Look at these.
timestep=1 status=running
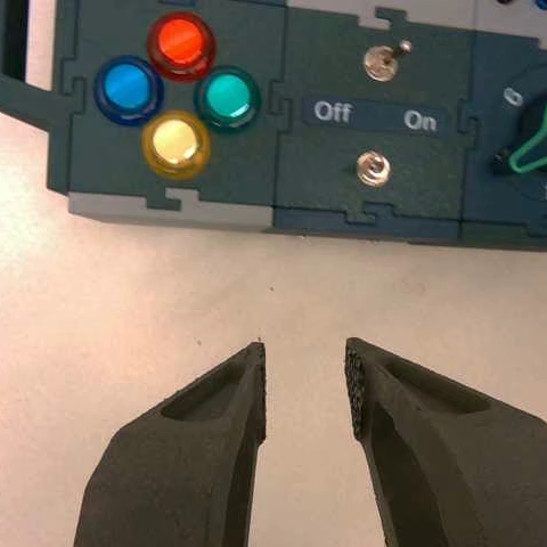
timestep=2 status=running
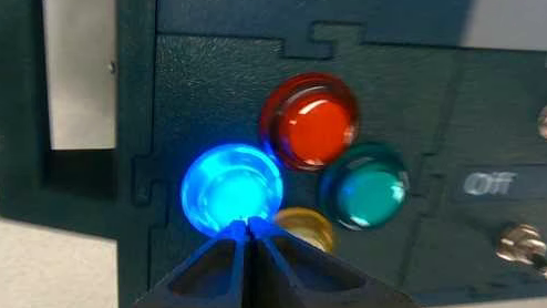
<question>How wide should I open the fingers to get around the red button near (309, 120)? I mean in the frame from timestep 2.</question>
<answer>Something like 3.0 cm.</answer>
